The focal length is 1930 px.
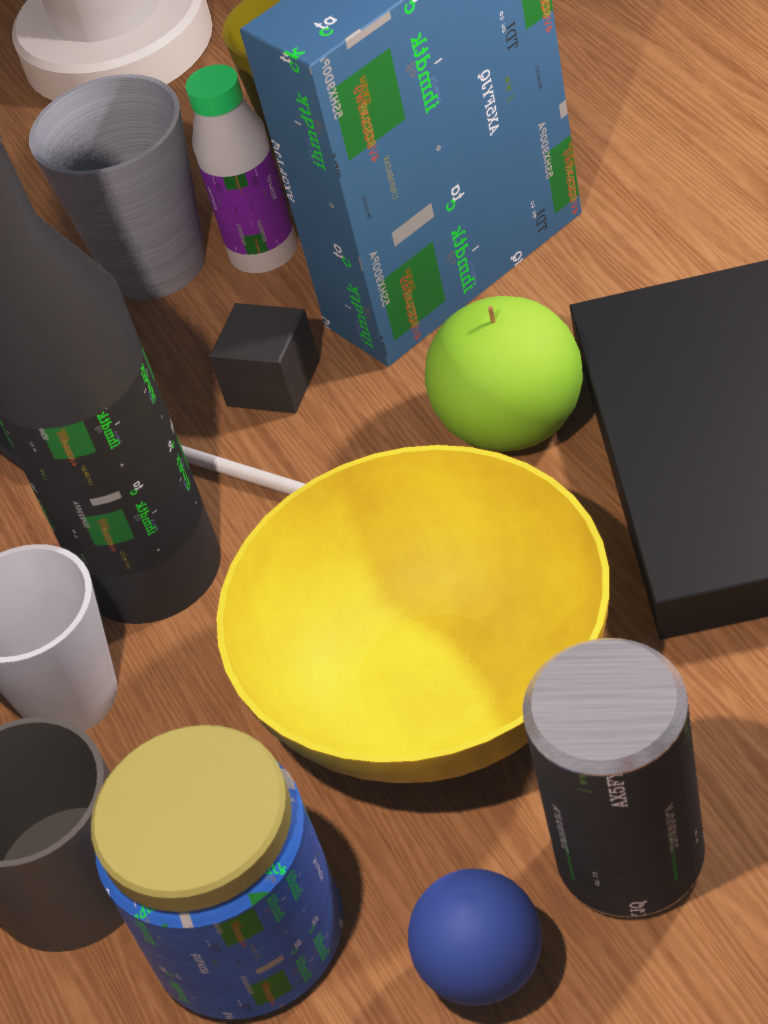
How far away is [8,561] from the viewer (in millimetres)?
941

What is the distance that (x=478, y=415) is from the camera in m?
0.983

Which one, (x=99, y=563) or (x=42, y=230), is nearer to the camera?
(x=42, y=230)

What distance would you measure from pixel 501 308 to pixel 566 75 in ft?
0.981

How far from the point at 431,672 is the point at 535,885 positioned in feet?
0.419

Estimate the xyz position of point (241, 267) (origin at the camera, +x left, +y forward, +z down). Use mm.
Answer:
(86, 1162, -147)

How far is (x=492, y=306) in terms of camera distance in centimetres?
99.5

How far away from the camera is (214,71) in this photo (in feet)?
3.561

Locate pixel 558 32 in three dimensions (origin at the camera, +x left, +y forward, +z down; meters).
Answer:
(-0.114, 1.260, -0.313)

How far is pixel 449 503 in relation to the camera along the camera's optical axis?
96.1cm

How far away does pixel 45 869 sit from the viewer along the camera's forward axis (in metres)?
0.830

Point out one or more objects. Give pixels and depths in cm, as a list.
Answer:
- ball (474,937): 78.7 cm

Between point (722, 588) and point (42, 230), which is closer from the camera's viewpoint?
point (42, 230)

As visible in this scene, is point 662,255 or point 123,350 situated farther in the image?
point 662,255

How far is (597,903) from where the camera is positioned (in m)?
0.833

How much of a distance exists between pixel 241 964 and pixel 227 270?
49.7 centimetres

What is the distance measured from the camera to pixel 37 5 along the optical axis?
4.368ft

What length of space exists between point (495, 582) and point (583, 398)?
0.459ft
